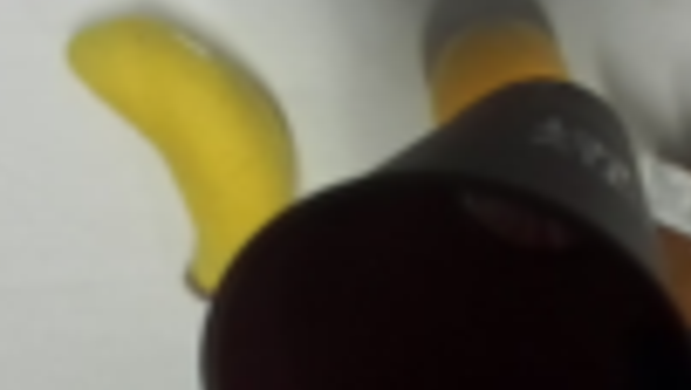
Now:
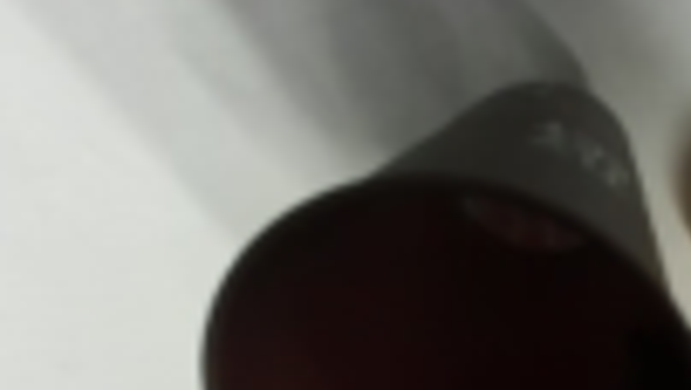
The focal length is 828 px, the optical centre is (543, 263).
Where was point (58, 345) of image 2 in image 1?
out of view
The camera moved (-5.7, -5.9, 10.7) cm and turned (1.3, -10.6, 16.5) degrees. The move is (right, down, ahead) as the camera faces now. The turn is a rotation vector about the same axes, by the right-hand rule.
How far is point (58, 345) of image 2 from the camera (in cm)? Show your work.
Same point in image 1: out of view, so can't triangulate
Estimated depth ≈ 31.5 cm
